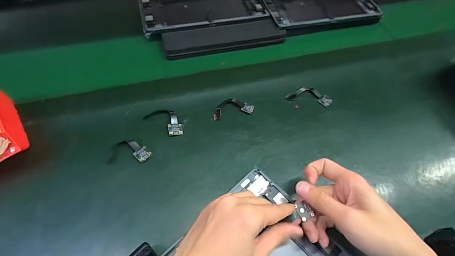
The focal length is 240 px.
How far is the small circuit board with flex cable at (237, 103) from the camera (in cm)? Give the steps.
Edge pixels: (213, 113), (254, 106)
Actual size ≈ 6.9 cm
Size in the image = √((254 − 213)² + (113 − 106)²) = 42 px
Distance from the camera = focal length × actual size / size in the image = 240 × 6.9 / 42 = 39.4 cm
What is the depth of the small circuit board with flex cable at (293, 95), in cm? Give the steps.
Edge pixels: (286, 95), (331, 103)
Actual size ≈ 8.2 cm
Size in the image = √((331 − 286)² + (103 − 95)²) = 46 px
Distance from the camera = focal length × actual size / size in the image = 240 × 8.2 / 46 = 42.8 cm
